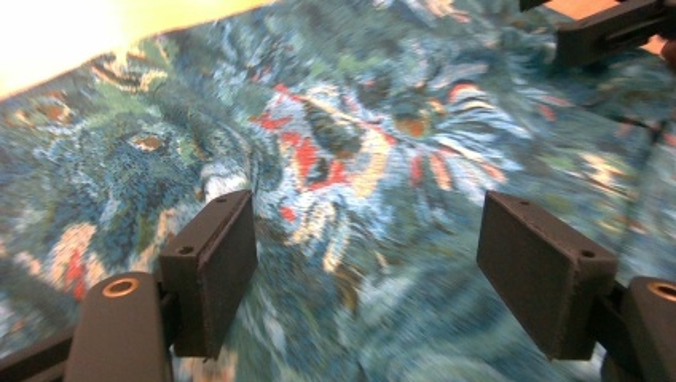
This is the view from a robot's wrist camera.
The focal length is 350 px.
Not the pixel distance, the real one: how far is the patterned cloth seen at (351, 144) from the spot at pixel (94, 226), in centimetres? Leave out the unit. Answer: 9.3
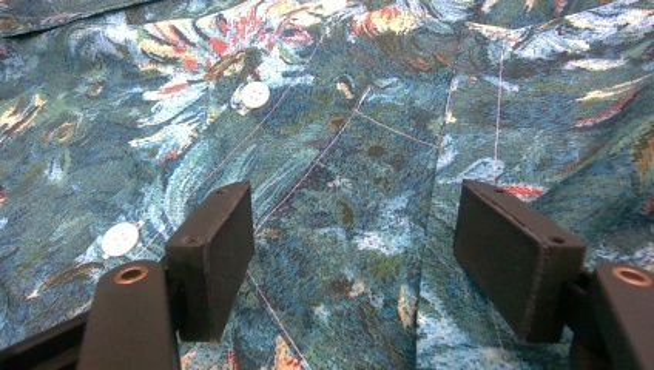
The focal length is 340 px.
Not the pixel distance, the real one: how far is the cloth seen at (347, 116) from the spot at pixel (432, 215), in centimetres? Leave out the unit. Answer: 5.7
